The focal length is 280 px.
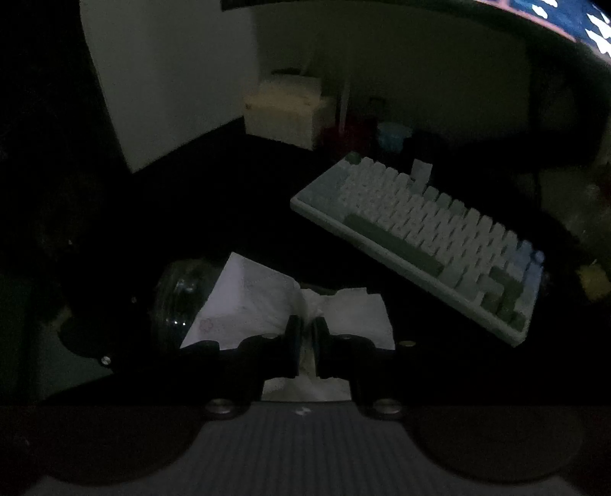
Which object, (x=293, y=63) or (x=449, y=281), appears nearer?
(x=449, y=281)

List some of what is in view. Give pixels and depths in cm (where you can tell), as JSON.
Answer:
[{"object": "crumpled white tissue", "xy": [260, 305]}, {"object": "pale keyboard", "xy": [420, 237], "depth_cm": 28.8}]

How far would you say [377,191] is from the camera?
33.3cm

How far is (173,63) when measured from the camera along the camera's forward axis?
0.700 m

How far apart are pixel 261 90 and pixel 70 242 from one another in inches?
16.22

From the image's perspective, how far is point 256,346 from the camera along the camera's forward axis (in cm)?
8.3

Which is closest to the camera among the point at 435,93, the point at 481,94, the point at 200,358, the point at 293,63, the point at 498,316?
the point at 200,358

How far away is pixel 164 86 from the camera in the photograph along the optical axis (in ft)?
2.628

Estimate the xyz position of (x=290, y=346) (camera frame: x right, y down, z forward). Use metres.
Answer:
(-0.004, 0.031, 0.088)

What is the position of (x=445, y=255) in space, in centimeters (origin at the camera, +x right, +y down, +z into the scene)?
(15.0, 0.5, 27.2)

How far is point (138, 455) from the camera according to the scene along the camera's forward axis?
34 millimetres

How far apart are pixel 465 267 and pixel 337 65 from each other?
441 millimetres

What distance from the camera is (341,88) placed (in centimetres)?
49.6

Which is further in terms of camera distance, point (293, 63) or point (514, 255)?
point (293, 63)

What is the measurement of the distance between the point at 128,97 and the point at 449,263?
3.842 ft

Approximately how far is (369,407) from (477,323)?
0.821 ft

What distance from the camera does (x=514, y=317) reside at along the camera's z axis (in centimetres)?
22.1

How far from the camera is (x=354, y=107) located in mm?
507
